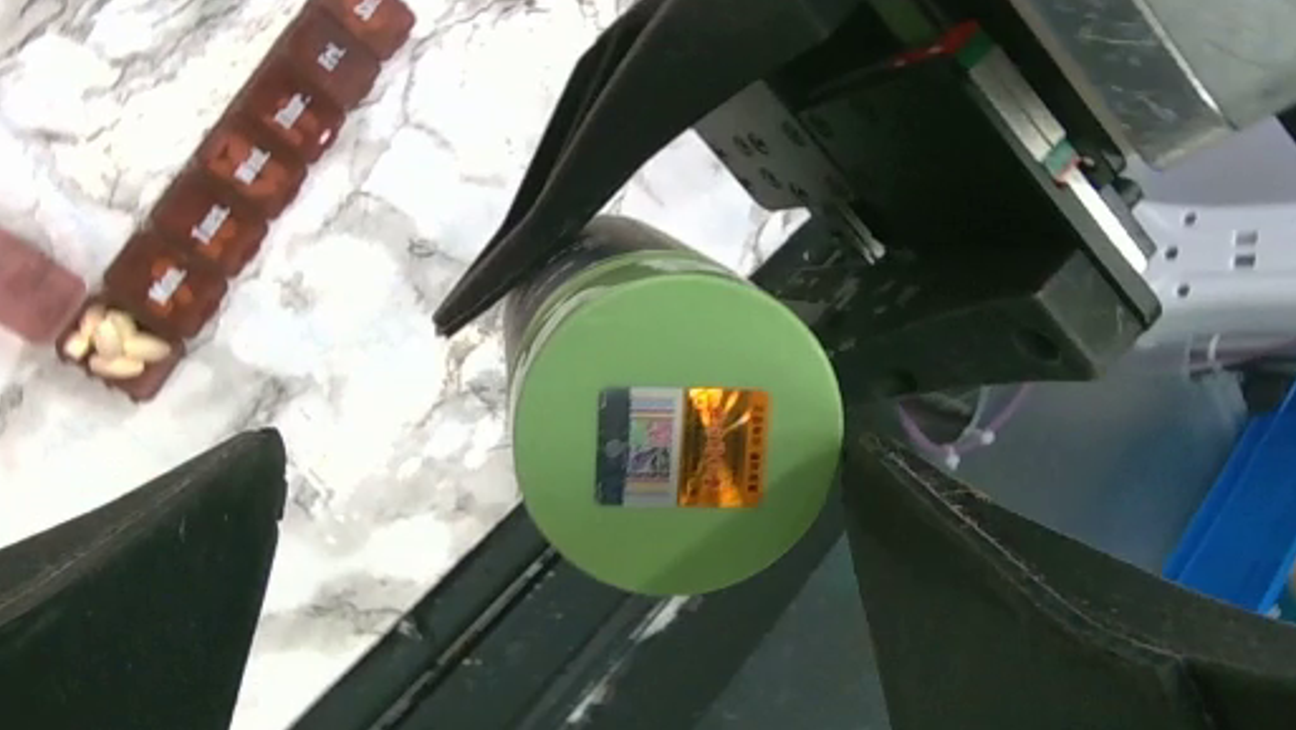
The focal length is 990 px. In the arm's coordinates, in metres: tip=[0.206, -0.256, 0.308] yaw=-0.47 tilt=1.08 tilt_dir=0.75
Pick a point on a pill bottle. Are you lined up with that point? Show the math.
Pill bottle: at (678, 405)
Going straight down, the gripper lands at: (560, 447)
Gap right in the image ≈ 0.012 m
Gap up in the image ≈ 0.006 m
Image right, in the arm's axes = (cos(yaw), sin(yaw)) = (cos(-0.47), sin(-0.47)) = (0.892, -0.453)
Image up, in the arm's axes = (-sin(yaw), cos(yaw)) = (0.453, 0.892)
Move = gap right × image right + gap up × image up = 0.012 × (0.892, -0.453) + 0.006 × (0.453, 0.892) = (0.013, 0.000) m
New position = tip + move = (0.206, -0.256) + (0.013, 0.000) = (0.219, -0.256) m
Distance to move = √(0.013² + 0.000²) = 0.013 m
Lined up (within 0.02 m)? 0.013 < 0.02, so yes
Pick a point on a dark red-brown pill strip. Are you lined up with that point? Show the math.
Dark red-brown pill strip: at (3, 274)
Going straight down, the gripper lands at: (560, 447)
Gap right in the image ≈ -0.067 m
Gap up in the image ≈ 0.055 m
Image right, in the arm's axes = (cos(yaw), sin(yaw)) = (cos(-0.47), sin(-0.47)) = (0.892, -0.453)
Image up, in the arm's axes = (-sin(yaw), cos(yaw)) = (0.453, 0.892)
Move = gap right × image right + gap up × image up = -0.067 × (0.892, -0.453) + 0.055 × (0.453, 0.892) = (-0.035, 0.079) m
New position = tip + move = (0.206, -0.256) + (-0.035, 0.079) = (0.171, -0.177) m
Distance to move = √((-0.035)² + 0.079²) = 0.086 m
Lined up (within 0.02 m)? 0.086 ≥ 0.02, so no
